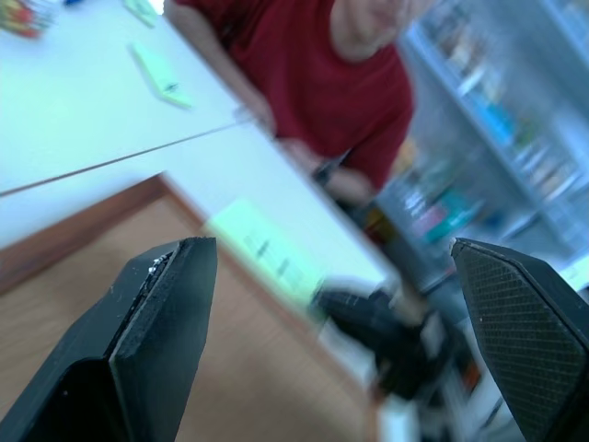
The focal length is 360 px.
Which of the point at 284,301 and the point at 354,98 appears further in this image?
the point at 354,98

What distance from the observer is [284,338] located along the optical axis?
29.8cm

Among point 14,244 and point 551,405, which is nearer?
point 551,405

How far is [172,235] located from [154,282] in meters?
0.213

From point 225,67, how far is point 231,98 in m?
0.162

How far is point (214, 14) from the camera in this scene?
77.4 cm

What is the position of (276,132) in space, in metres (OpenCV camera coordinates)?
(-0.038, -0.198, 0.799)

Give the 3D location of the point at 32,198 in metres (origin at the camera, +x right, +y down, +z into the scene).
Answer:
(-0.156, -0.014, 0.214)

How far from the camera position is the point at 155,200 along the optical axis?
284mm

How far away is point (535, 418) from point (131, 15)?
2.072 ft

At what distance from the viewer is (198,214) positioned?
0.312 metres

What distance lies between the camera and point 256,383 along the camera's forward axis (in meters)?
0.243

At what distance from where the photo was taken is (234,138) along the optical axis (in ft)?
1.740

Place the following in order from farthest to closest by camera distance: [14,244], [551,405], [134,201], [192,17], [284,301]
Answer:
[192,17]
[284,301]
[134,201]
[14,244]
[551,405]

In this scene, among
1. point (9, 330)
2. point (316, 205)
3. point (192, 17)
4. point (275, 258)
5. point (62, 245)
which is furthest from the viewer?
point (192, 17)

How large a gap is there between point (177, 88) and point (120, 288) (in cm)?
46.4

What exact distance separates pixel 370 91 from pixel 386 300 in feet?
2.238

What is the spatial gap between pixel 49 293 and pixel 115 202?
0.284 feet

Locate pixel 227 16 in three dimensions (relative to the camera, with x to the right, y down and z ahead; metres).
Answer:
(-0.143, -0.446, 0.777)

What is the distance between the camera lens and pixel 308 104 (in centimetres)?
79.1

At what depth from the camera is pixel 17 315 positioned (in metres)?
0.159

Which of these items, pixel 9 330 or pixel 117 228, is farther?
pixel 117 228

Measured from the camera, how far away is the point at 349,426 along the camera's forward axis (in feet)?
0.957
